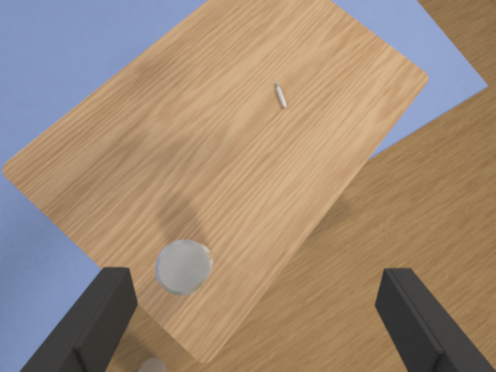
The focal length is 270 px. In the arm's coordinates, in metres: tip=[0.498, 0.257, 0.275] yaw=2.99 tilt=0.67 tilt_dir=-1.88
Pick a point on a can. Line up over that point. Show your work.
Can: at (183, 266)
Where the gripper would land if it went straight down: (230, 261)
Offset right in the picture ≈ -0.050 m
Offset up in the picture ≈ -0.001 m
Picture right, in the arm's axes = (cos(yaw), sin(yaw)) = (cos(2.99), sin(2.99)) = (-0.989, 0.151)
Picture up, in the arm's axes = (-sin(yaw), cos(yaw)) = (-0.151, -0.989)
Move = offset right × picture right + offset up × picture up = -0.050 × (-0.989, 0.151) + (-0.001) × (-0.151, -0.989) = (0.050, -0.007) m
Target = tip + move = (0.498, 0.257) + (0.050, -0.007) = (0.548, 0.250) m
Length of the move = √(0.050² + (-0.007)²) = 0.050 m
Lined up before the move (within 0.02 m)? 0.050 ≥ 0.02, so no
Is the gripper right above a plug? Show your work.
Plug: at (281, 96)
Where the gripper would land if it went straight down: (230, 261)
Offset right in the picture ≈ 0.084 m
Offset up in the picture ≈ 0.273 m
Picture right, in the arm's axes = (cos(yaw), sin(yaw)) = (cos(2.99), sin(2.99)) = (-0.989, 0.151)
Picture up, in the arm's axes = (-sin(yaw), cos(yaw)) = (-0.151, -0.989)
Move = offset right × picture right + offset up × picture up = 0.084 × (-0.989, 0.151) + 0.273 × (-0.151, -0.989) = (-0.124, -0.257) m
Target = tip + move = (0.498, 0.257) + (-0.124, -0.257) = (0.374, 0.000) m
Length of the move = √((-0.124)² + (-0.257)²) = 0.285 m
Lined up (within 0.02 m)? 0.285 ≥ 0.02, so no
